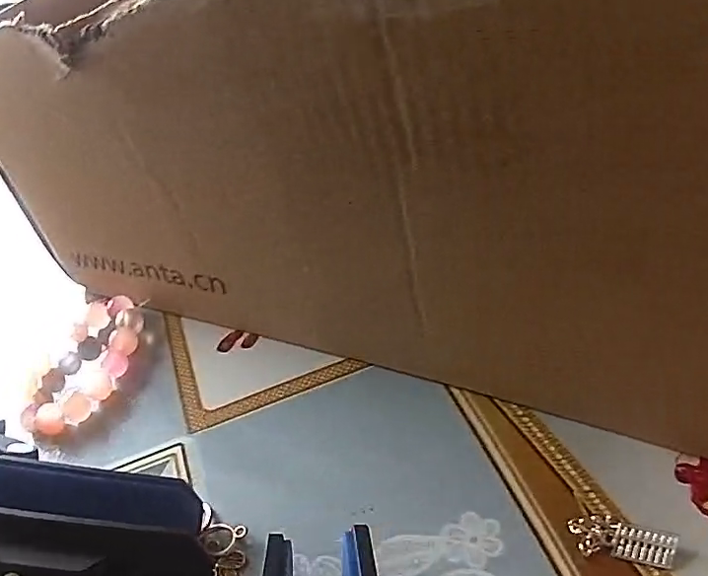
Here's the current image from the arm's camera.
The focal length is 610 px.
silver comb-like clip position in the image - [637, 541]
